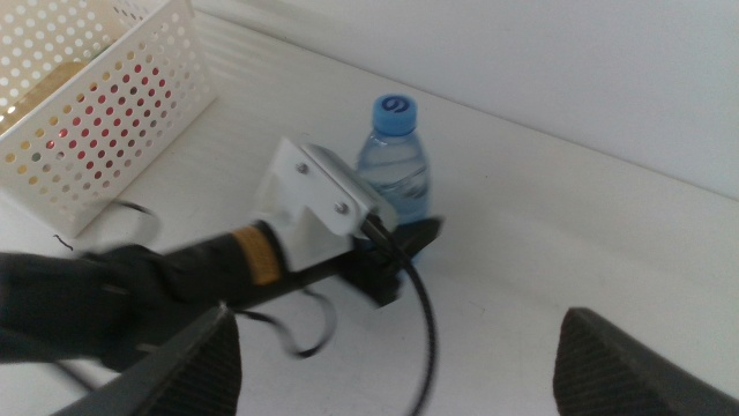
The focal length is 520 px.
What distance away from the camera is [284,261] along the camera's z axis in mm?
335

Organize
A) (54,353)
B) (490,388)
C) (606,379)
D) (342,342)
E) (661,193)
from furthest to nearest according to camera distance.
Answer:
(661,193), (342,342), (490,388), (54,353), (606,379)

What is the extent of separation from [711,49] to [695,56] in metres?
0.013

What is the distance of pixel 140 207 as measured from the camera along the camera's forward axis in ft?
1.753

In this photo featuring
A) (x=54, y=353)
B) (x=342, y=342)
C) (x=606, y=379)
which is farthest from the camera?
(x=342, y=342)

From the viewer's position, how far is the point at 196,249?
313mm

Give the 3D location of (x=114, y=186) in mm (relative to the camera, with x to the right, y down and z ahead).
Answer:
(-250, -24, 531)

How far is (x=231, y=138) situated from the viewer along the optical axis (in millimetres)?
581

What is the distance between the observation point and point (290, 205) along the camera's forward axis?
33.4cm

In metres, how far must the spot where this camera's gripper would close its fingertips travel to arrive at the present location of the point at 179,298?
0.204

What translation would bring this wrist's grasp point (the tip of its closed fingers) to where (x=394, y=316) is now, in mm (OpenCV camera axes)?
(21, 59, 330)

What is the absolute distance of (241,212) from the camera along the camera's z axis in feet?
1.713

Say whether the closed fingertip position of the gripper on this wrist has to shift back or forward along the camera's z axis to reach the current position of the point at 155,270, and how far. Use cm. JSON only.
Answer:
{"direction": "forward", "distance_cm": 16.9}

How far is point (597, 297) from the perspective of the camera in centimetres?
44.5

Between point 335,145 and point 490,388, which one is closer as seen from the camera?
point 490,388

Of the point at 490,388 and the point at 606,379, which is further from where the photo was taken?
the point at 490,388

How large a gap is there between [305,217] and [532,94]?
30.9 cm

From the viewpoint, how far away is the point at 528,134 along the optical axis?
55.4 centimetres

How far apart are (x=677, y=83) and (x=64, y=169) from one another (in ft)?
1.749

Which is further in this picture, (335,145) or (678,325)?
(335,145)

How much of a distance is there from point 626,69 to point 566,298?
20.4 centimetres

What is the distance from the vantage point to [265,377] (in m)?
0.427

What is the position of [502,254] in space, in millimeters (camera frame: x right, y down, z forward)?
(128, 40, 475)

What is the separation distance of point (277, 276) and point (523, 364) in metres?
0.217

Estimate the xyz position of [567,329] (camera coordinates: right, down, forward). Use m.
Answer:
(0.044, 0.025, 0.112)

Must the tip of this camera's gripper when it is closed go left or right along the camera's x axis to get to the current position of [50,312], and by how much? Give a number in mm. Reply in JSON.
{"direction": "left", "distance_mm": 150}

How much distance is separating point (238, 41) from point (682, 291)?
57.0 centimetres
